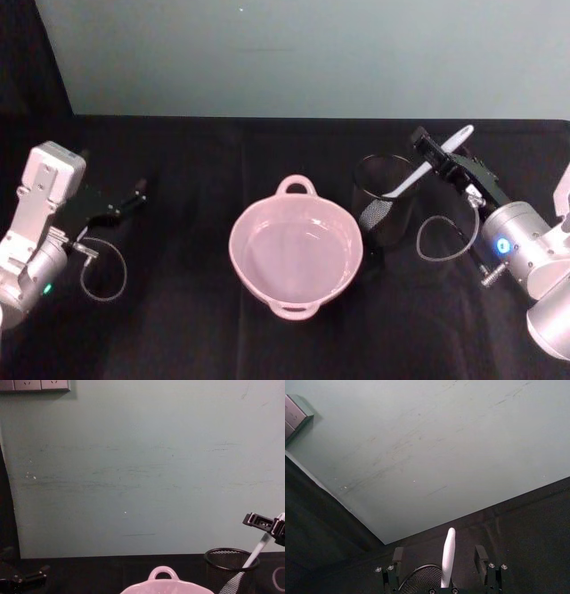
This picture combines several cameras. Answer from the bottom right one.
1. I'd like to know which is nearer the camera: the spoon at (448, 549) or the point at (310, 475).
The spoon at (448, 549).
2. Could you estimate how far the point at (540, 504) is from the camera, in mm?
338 mm.
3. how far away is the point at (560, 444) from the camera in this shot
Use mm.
604 mm.
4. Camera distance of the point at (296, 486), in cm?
78.8 cm.
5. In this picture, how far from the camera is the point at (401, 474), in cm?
76.4 cm.
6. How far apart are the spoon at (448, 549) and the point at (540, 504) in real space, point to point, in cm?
27.6 cm.
